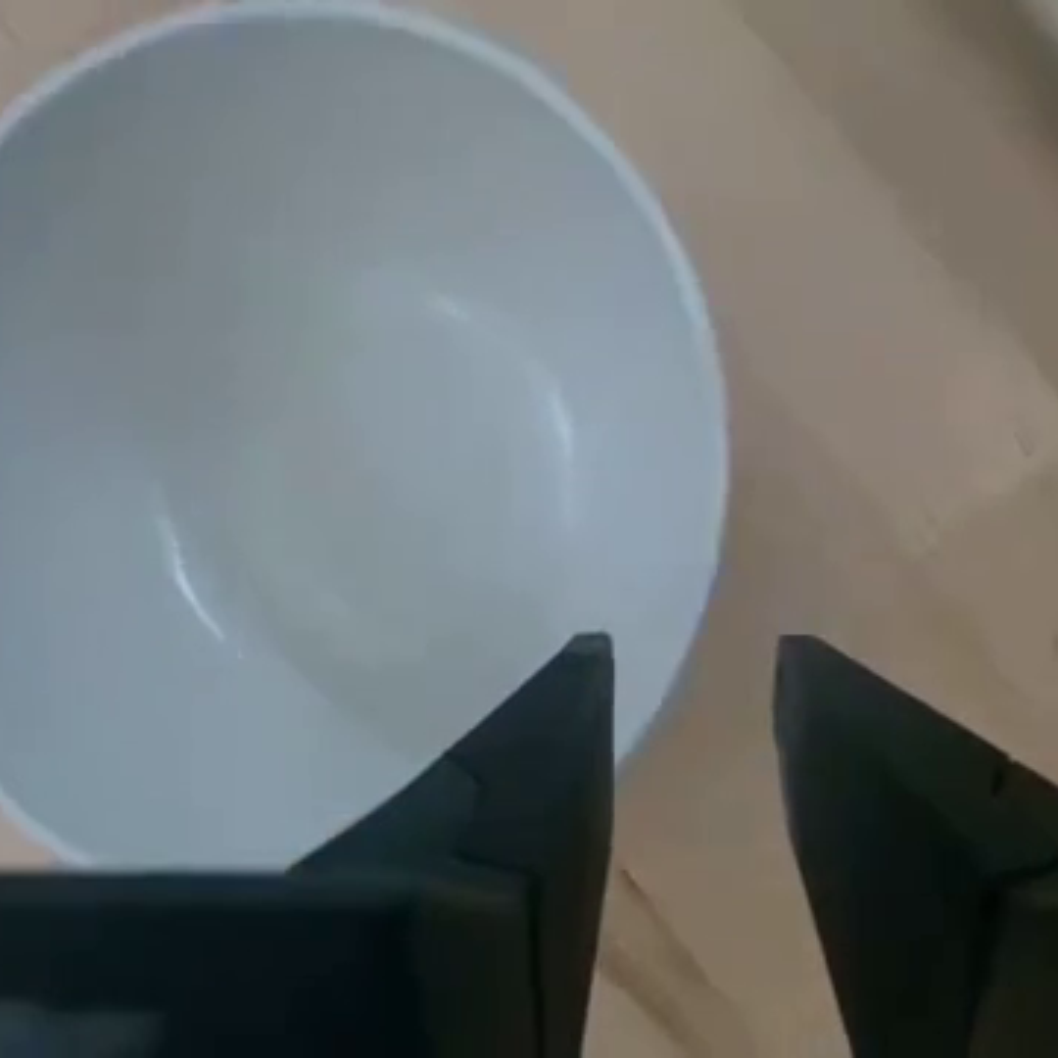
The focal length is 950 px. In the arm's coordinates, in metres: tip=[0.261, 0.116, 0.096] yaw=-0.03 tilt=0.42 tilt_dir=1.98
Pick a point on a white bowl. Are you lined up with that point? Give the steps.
White bowl: pixel (292, 445)
Going straight down, the gripper lands at: (749, 614)
Offset right in the image ~ -0.099 m
Offset up in the image ~ 0.037 m
Image right, in the arm's axes = (cos(yaw), sin(yaw)) = (cos(-0.03), sin(-0.03)) = (1.000, -0.030)
Image up, in the arm's axes = (-sin(yaw), cos(yaw)) = (0.030, 1.000)
Move = offset right * image right + offset up * image up = -0.099 * (1.000, -0.030) + 0.037 * (0.030, 1.000) = (-0.098, 0.040) m
New position = tip + move = (0.261, 0.116) + (-0.098, 0.040) = (0.163, 0.156) m
Distance to move = sqrt((-0.098)**2 + 0.040**2) = 0.106 m
Lined up (within 0.02 m)? 0.106 >= 0.02, so no
